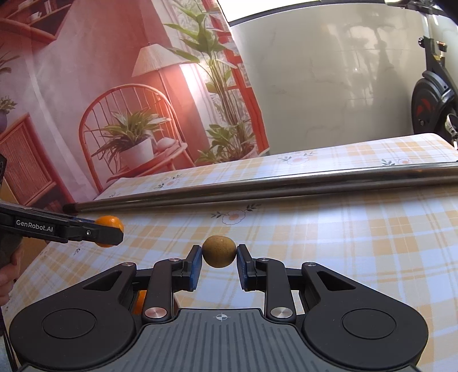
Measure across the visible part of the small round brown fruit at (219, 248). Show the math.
True span ≈ 2.0 cm
Opposite edges: (219, 235), (219, 267)
Span in the image = 267 - 235 = 32 px
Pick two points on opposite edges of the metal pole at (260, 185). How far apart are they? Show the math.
True span ≈ 2.6 cm
Opposite edges: (260, 178), (261, 198)
Span in the image = sqrt((261 - 260)^2 + (198 - 178)^2) = 20 px
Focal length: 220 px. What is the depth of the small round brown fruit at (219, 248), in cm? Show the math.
Distance = focal length * true span / span in the image = 220 * 2.0 / 32 = 13.8 cm
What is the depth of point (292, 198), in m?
0.259
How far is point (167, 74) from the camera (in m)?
0.765
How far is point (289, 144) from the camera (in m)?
1.259
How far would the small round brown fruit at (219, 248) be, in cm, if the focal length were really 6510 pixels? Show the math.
Distance = focal length * true span / span in the image = 6510 * 2.0 / 32 = 406.9 cm
